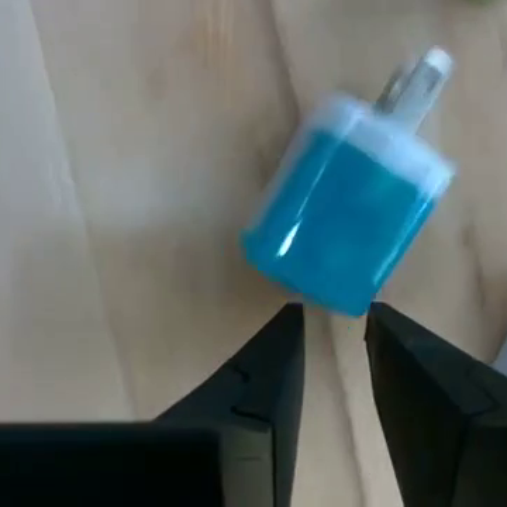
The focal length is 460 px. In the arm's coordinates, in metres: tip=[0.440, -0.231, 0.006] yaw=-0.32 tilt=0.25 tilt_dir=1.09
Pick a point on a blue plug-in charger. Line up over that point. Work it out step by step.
Blue plug-in charger: pixel (357, 188)
Spot straight below the gripper: (338, 314)
Gap right in the picture ≈ -0.001 m
Gap up in the picture ≈ 0.032 m
Picture right, in the arm's axes = (cos(yaw), sin(yaw)) = (cos(-0.32), sin(-0.32)) = (0.949, -0.315)
Picture up, in the arm's axes = (-sin(yaw), cos(yaw)) = (0.315, 0.949)
Move = gap right * picture right + gap up * picture up = -0.001 * (0.949, -0.315) + 0.032 * (0.315, 0.949) = (0.009, 0.031) m
Target = tip + move = (0.440, -0.231) + (0.009, 0.031) = (0.449, -0.200) m
Length of the move = sqrt(0.009^2 + 0.031^2) = 0.032 m
Lined up to begin with (within 0.02 m)? 0.032 >= 0.02, so no
